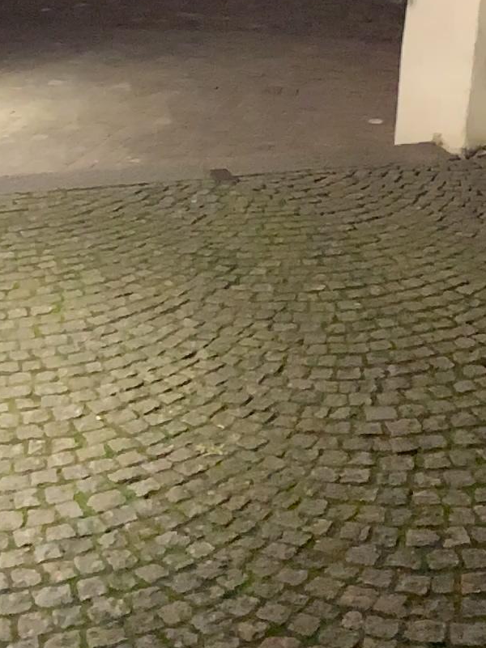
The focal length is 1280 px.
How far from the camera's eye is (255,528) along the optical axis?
7.99 ft

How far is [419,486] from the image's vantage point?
8.38ft

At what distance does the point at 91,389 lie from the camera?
302 centimetres

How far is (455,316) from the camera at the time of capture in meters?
3.33

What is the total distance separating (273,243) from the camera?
3909 millimetres

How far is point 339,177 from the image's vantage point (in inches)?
179

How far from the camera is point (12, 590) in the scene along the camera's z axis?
227 cm

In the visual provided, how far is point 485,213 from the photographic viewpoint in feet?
13.4
